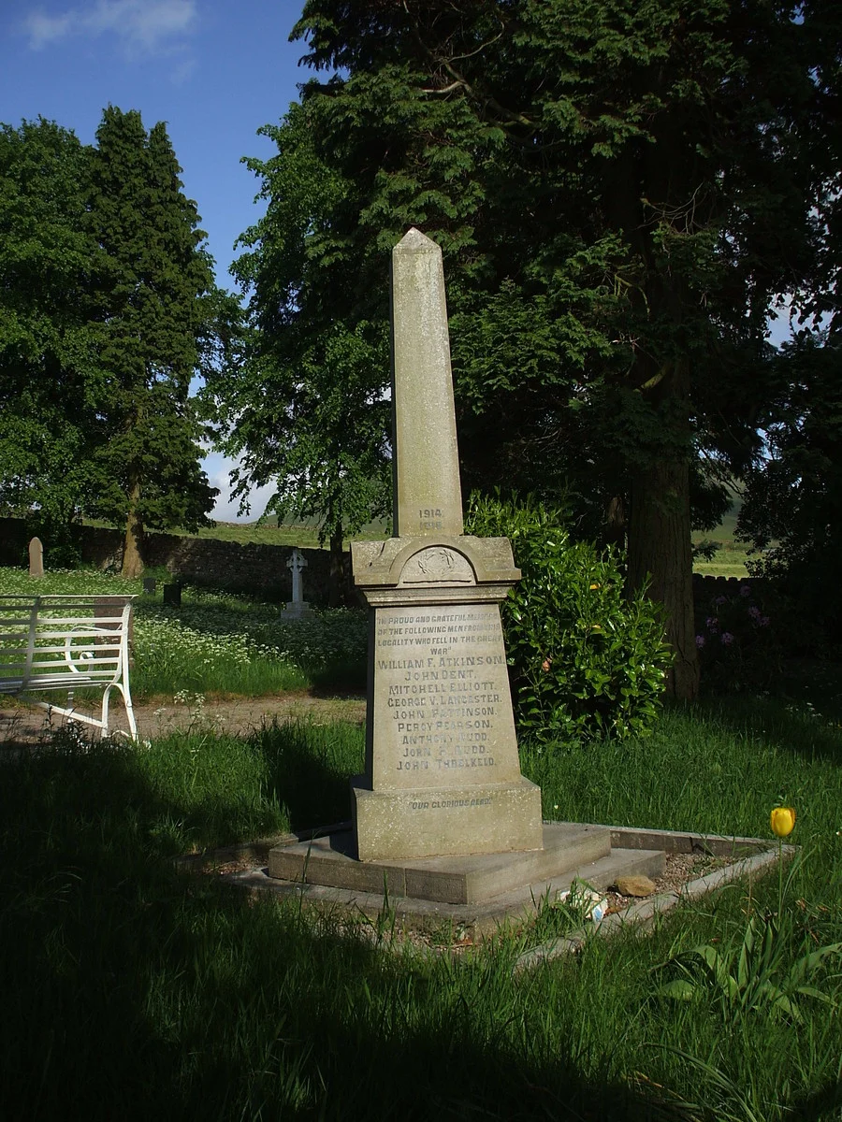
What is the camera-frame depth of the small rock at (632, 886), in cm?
452.3
